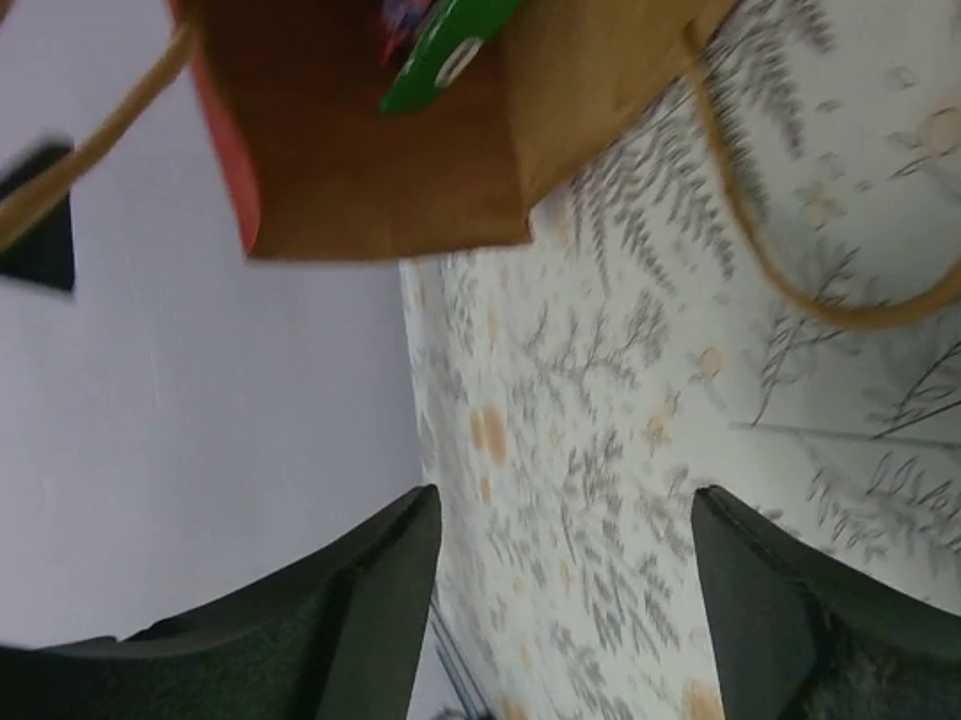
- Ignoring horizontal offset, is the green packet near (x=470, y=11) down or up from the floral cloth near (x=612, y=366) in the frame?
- up
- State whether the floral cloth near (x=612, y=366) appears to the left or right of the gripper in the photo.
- right
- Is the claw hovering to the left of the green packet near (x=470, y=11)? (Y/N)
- N
